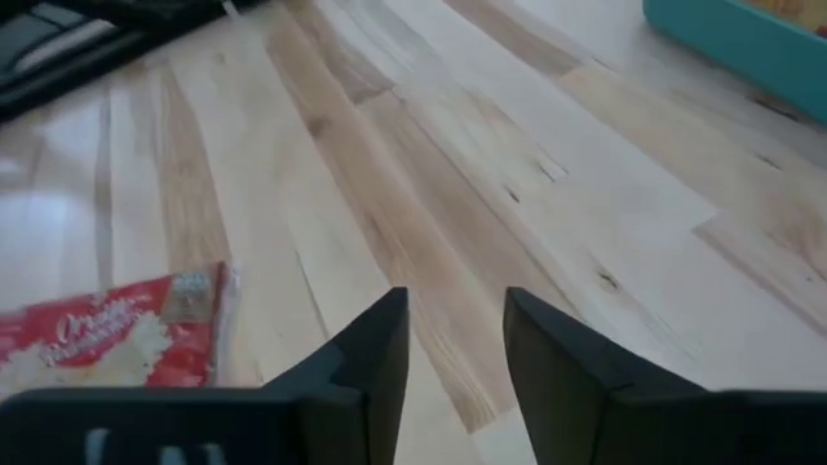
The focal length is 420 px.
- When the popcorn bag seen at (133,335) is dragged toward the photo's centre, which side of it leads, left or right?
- right
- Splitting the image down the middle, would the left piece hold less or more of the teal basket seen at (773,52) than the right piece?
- less
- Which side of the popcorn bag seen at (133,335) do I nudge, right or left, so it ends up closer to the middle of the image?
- left
